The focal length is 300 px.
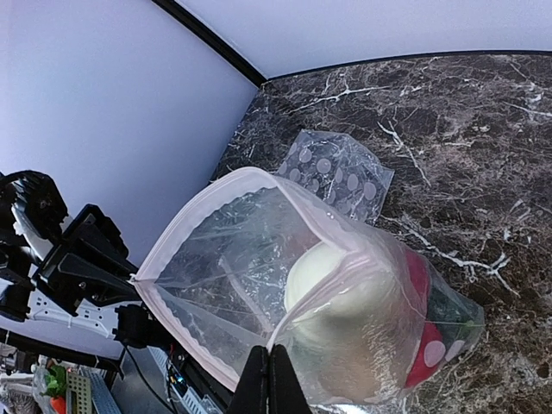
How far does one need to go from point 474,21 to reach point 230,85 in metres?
0.683

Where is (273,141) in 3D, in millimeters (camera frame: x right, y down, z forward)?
(14, -154, 682)

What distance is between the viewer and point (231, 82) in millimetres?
846

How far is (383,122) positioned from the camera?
1.584ft

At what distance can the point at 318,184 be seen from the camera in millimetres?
509

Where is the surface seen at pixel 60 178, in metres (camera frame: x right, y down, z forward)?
(-0.503, -0.070, 0.595)

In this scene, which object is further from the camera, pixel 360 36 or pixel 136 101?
pixel 136 101

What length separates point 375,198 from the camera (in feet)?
1.345

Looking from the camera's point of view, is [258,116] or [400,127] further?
[258,116]

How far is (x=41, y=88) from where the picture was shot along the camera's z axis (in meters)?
0.526

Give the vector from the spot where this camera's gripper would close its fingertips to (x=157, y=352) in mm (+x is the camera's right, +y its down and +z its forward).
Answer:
(-275, 307, 548)

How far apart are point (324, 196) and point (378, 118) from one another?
0.575 feet

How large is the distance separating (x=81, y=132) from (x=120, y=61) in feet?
0.685

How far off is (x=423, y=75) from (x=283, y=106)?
36.3 cm

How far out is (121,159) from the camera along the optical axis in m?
0.687

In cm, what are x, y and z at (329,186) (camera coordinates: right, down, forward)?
(10.3, -3.6, 49.2)

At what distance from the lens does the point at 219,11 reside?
653 millimetres

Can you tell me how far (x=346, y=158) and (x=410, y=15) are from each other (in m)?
0.311

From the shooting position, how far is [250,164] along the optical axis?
27.69 inches

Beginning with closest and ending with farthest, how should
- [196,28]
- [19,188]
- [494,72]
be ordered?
[19,188] → [494,72] → [196,28]

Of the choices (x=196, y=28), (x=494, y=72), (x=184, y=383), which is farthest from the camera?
(x=196, y=28)

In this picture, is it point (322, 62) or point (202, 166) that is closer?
point (322, 62)

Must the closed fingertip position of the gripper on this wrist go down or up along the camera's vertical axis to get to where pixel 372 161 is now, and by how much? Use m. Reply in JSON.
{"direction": "up", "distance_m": 0.121}

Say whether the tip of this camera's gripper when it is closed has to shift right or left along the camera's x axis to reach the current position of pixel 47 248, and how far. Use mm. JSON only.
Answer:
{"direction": "left", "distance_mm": 194}

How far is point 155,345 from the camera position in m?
0.590

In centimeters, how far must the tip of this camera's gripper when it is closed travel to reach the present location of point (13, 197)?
21.4

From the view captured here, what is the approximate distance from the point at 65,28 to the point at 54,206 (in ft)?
2.131
